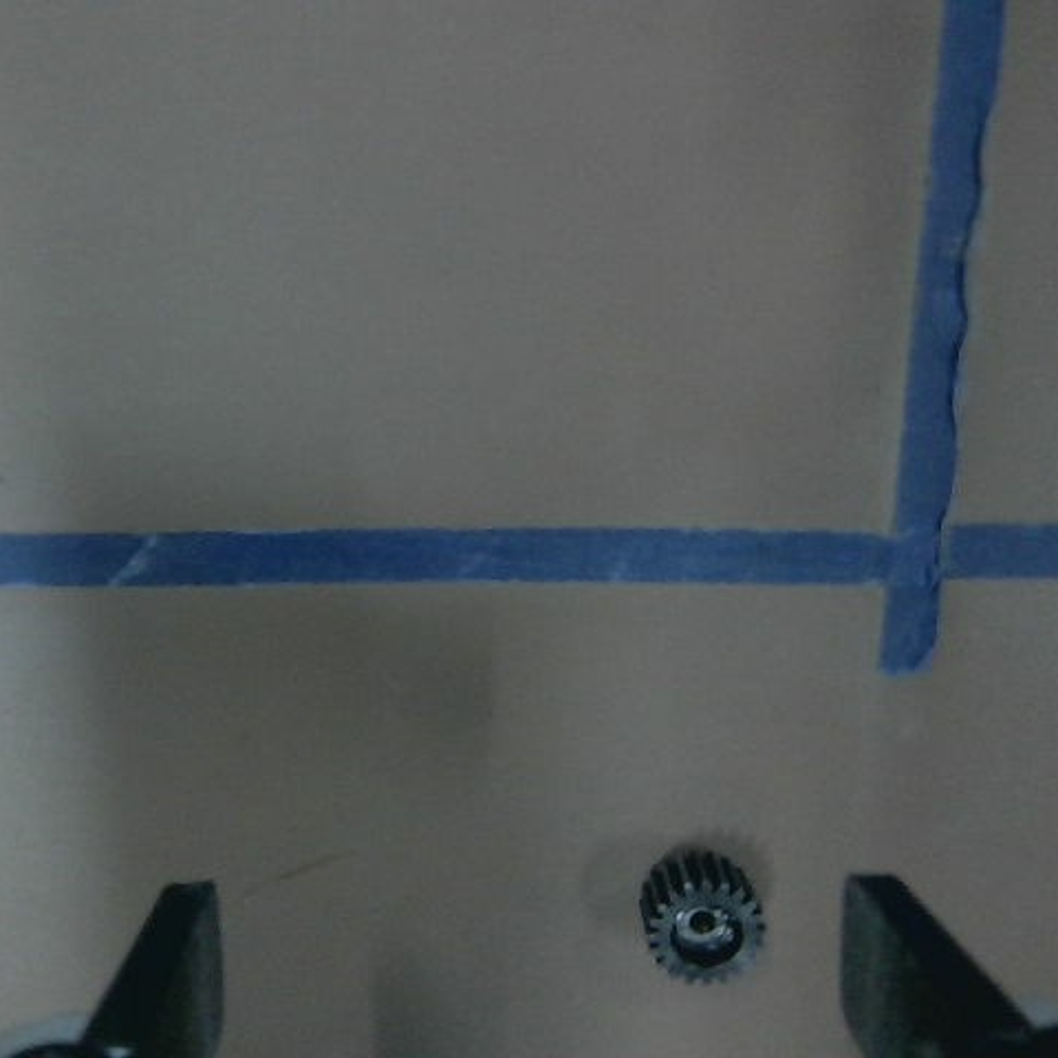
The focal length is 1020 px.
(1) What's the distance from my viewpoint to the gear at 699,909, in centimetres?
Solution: 19.1 centimetres.
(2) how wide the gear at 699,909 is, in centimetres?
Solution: 2.1 centimetres.
